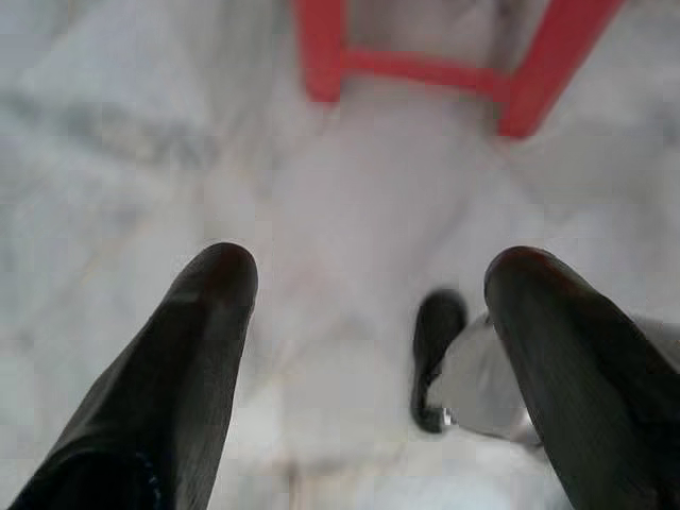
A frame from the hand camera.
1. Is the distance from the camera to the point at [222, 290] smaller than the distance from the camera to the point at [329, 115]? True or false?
true
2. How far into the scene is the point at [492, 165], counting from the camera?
approx. 61.1 cm
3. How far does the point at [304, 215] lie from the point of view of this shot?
approx. 62.2 cm
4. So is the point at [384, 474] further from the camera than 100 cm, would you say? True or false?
false
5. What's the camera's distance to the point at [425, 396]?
approx. 56.9 cm
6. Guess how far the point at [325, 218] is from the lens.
approx. 62.0 cm
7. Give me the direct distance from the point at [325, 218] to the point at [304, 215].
approx. 3.1 cm
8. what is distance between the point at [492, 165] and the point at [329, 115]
approx. 24.7 cm
